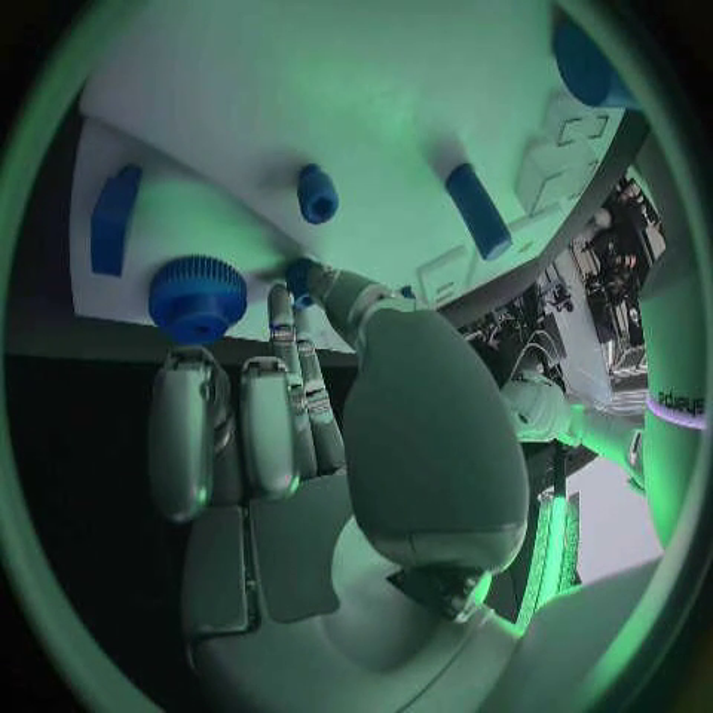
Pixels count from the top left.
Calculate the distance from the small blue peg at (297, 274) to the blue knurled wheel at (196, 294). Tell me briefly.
Somewhere around 58mm.
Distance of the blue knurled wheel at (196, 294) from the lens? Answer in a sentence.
The depth is 84mm.
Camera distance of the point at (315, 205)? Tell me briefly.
Looks like 63mm.
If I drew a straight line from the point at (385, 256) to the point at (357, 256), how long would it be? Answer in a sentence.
I'd say 26mm.
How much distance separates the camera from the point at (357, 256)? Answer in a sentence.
It's 127mm away.
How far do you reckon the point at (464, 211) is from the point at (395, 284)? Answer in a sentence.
I get 121mm.
